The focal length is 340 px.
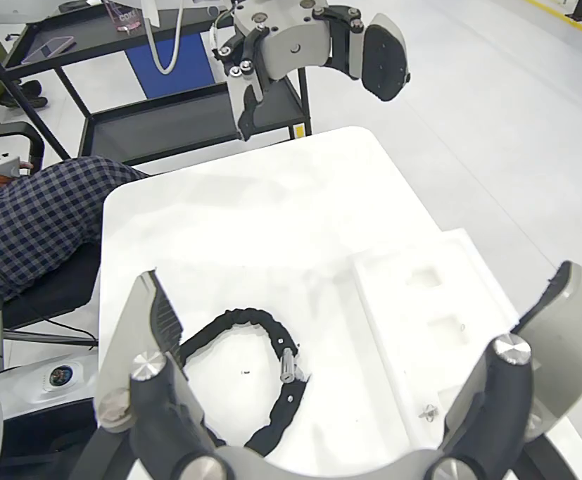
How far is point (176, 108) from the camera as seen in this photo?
1.31 m

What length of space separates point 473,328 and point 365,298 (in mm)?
162

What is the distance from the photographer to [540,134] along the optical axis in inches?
64.19

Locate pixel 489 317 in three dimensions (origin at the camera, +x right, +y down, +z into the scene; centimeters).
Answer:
(27.9, 11.1, 43.9)

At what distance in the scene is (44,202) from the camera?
2.425ft

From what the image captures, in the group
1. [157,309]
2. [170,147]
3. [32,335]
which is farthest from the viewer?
[170,147]

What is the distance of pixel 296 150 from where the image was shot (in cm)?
76.1

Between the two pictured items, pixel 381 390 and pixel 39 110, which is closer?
pixel 381 390

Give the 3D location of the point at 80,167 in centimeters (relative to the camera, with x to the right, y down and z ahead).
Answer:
(-43.4, -14.9, 76.4)

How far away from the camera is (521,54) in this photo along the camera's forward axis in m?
2.17

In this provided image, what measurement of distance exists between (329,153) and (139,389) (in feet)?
2.32

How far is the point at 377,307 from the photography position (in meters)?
0.49

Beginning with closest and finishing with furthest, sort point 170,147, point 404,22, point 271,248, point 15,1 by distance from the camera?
point 15,1
point 271,248
point 170,147
point 404,22

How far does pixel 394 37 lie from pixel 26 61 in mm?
1081

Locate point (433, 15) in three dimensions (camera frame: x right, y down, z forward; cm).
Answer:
(118.2, -190.8, 271.5)

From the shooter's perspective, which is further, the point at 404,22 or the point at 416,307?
the point at 404,22

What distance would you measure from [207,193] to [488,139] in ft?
5.19

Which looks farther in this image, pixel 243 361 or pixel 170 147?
pixel 170 147

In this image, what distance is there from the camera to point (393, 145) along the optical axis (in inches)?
67.33

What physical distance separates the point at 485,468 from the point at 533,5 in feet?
13.20

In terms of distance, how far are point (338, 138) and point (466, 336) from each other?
0.51m

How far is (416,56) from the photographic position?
7.451 feet

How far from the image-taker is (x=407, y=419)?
39.5 cm
